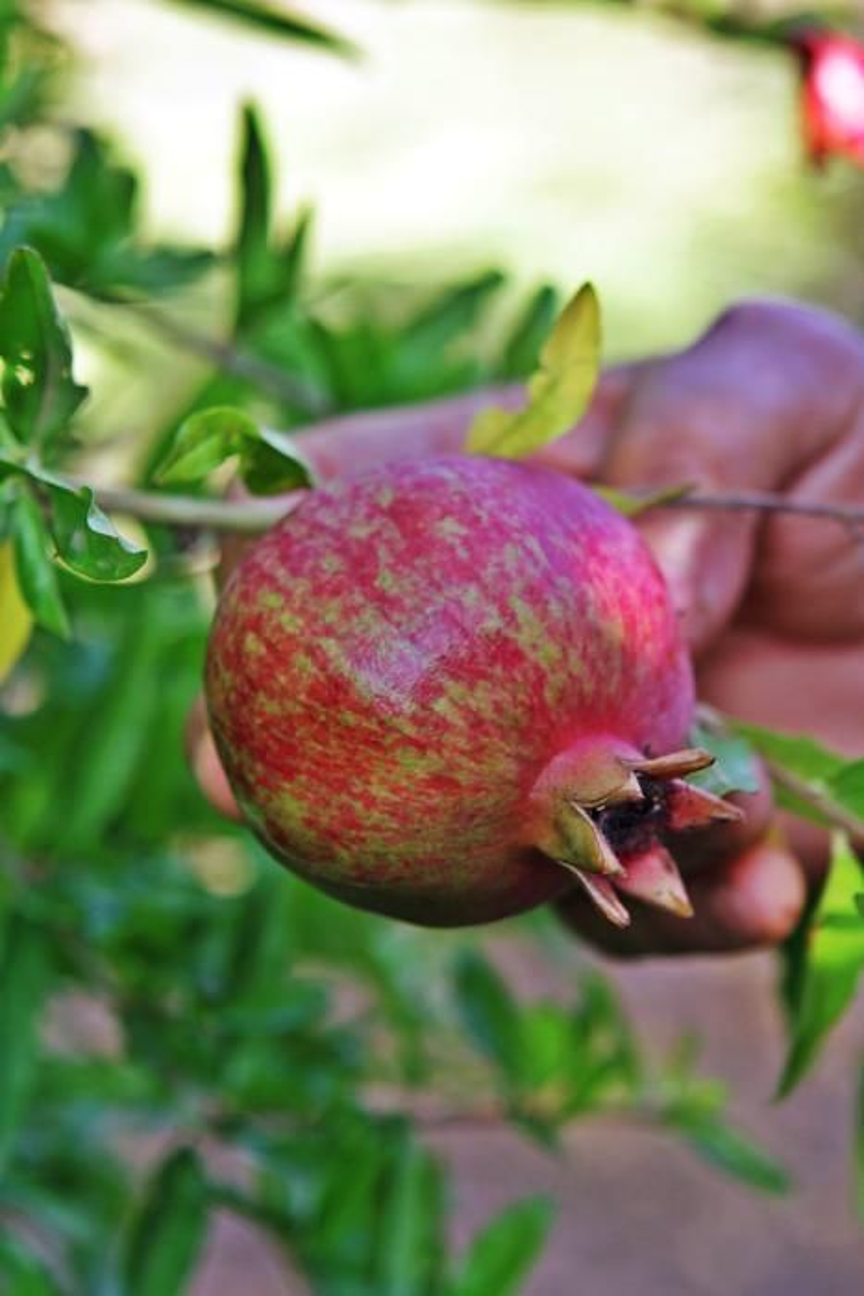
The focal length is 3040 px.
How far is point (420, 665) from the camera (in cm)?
43.7
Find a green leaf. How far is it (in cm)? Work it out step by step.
Pixel: (254, 221)
Endpoints: (241, 324), (254, 110)
Size in the image = √((254 - 241)² + (324 - 110)²) = 214 px
Real size ≈ 4.5 cm
Depth = focal length × real size / size in the image = 3040 × 4.5 / 214 = 63.9 cm
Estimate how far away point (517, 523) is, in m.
0.446
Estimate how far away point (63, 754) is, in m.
0.662
